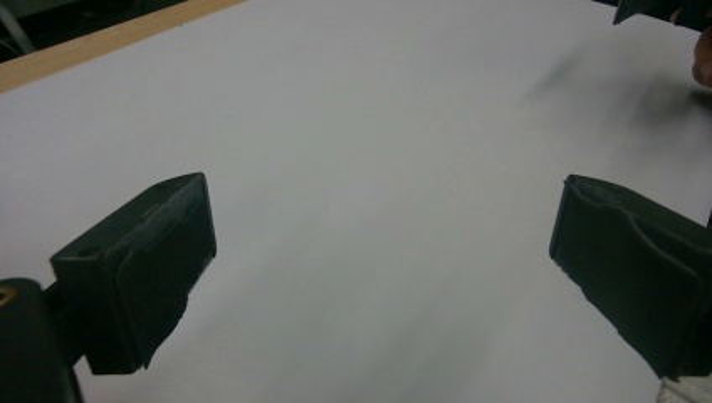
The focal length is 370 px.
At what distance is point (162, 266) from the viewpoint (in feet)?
0.227

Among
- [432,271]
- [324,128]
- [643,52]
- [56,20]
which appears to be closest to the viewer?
[432,271]

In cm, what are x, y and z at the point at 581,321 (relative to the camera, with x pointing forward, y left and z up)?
(20.2, -12.6, -6.7)

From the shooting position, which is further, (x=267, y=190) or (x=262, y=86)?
(x=262, y=86)

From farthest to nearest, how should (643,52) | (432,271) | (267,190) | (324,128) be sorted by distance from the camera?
(643,52)
(324,128)
(267,190)
(432,271)

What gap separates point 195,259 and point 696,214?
0.321 metres

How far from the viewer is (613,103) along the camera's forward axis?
33.9cm

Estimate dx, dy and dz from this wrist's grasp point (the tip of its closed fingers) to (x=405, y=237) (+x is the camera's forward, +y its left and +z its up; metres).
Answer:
(0.124, -0.022, -0.021)

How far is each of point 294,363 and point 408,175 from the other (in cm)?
15.2

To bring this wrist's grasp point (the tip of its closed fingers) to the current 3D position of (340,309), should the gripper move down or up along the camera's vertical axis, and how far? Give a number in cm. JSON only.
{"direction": "down", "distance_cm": 5.8}

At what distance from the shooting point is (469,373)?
18.2cm

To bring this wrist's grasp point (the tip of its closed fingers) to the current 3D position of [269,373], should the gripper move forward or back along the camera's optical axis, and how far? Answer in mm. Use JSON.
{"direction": "forward", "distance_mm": 67}

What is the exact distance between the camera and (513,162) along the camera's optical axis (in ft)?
0.936

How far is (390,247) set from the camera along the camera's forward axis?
230mm

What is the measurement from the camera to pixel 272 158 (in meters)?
0.278

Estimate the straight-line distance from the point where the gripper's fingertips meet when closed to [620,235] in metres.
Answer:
0.059

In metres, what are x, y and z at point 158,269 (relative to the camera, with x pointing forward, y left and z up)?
(0.068, 0.037, -0.013)

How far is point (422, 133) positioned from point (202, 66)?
0.754 feet

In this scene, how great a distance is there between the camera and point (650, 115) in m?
0.328

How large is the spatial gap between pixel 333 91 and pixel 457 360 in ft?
0.826

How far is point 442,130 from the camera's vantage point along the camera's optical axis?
1.012 feet

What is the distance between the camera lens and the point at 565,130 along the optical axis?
1.026 feet

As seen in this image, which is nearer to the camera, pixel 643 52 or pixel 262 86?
pixel 262 86

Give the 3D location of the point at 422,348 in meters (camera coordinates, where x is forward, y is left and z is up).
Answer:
(0.189, -0.034, -0.076)

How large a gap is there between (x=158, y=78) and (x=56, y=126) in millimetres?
95

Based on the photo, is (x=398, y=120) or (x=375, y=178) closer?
(x=375, y=178)

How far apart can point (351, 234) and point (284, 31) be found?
11.61 inches
